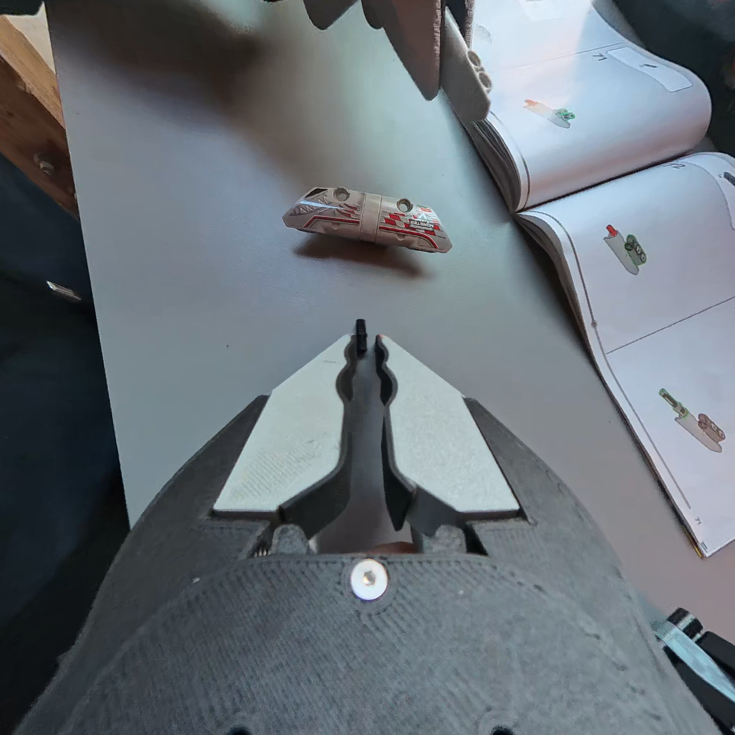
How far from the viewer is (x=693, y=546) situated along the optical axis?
0.481 ft

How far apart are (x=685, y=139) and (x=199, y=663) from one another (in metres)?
0.30

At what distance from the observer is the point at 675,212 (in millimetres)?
165

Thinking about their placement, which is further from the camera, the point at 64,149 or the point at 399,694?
the point at 64,149

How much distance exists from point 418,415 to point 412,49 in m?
0.13

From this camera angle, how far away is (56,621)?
147 mm

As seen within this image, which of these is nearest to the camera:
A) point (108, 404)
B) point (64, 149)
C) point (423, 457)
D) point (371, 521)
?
point (423, 457)

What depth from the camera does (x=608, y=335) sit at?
0.16 metres

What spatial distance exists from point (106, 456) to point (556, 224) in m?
0.26

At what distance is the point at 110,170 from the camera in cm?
16.2

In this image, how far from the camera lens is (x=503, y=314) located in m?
0.16

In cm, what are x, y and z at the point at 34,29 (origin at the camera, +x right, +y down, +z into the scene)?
(-113.2, -114.9, 104.8)

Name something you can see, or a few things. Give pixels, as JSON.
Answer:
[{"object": "small black pin", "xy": [360, 334]}]

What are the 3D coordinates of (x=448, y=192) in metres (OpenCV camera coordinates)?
(0.046, -0.100, 0.176)

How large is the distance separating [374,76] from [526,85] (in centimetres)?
9.1

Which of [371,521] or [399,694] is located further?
[371,521]

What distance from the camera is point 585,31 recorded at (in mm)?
203

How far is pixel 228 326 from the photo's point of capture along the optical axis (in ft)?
0.49
